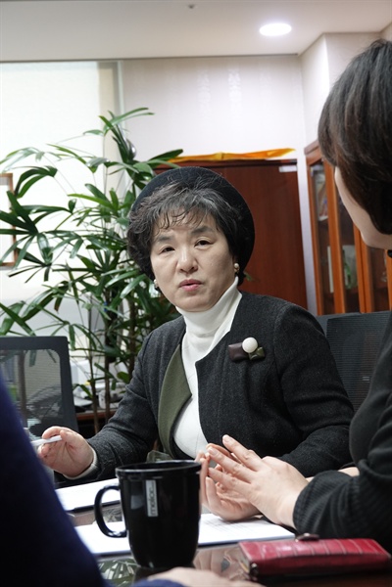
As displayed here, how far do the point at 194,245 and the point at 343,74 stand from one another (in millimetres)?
797

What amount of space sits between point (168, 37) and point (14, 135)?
1.19m

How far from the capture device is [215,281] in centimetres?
187

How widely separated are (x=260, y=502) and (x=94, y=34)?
15.6ft

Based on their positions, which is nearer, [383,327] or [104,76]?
[383,327]

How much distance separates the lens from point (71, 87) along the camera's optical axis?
19.3 feet

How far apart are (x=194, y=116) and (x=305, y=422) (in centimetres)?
469

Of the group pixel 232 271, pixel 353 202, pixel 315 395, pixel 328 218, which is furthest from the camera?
pixel 328 218

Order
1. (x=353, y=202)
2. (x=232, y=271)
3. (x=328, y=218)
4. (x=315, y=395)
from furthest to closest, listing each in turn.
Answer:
(x=328, y=218)
(x=232, y=271)
(x=315, y=395)
(x=353, y=202)

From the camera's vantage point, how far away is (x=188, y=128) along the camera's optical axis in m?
6.08

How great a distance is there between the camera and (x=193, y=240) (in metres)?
1.90

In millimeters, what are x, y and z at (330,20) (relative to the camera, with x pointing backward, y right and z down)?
(-5441, 835, -1697)

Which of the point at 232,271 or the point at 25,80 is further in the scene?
the point at 25,80

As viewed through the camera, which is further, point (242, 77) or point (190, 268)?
point (242, 77)

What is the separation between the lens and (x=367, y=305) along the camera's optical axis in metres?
5.18

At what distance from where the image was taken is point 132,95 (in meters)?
6.03

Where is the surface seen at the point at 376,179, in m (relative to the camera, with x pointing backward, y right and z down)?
(-1.10, 0.23, -0.14)

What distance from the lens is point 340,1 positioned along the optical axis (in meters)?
5.10

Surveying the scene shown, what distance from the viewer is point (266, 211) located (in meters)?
5.84

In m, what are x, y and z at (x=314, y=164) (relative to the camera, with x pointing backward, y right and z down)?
(-5.89, 0.79, -0.86)

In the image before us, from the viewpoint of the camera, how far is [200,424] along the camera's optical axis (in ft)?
5.70

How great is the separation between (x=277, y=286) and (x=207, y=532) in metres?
4.81

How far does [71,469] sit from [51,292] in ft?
8.20
